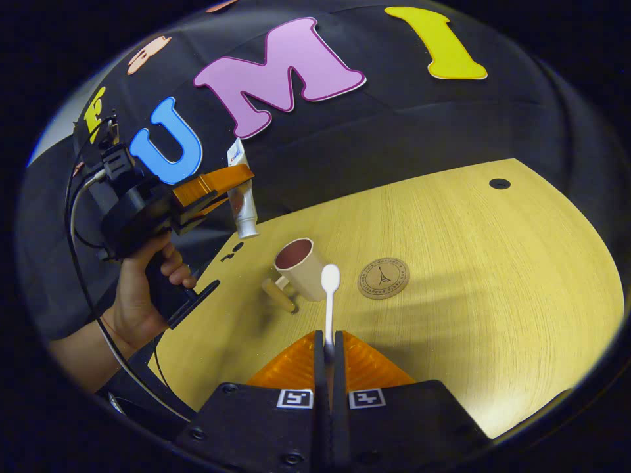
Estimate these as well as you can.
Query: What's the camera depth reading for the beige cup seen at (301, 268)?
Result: 0.314 m
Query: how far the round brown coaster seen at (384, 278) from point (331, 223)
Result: 0.266 m
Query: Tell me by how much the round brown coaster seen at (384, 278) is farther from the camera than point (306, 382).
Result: 0.257 m
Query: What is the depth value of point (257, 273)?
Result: 0.536 m
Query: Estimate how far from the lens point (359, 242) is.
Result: 0.442 m
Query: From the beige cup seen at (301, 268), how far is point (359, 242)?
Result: 0.175 m
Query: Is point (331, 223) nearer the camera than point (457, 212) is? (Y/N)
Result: N
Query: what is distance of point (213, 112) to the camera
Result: 0.426 m
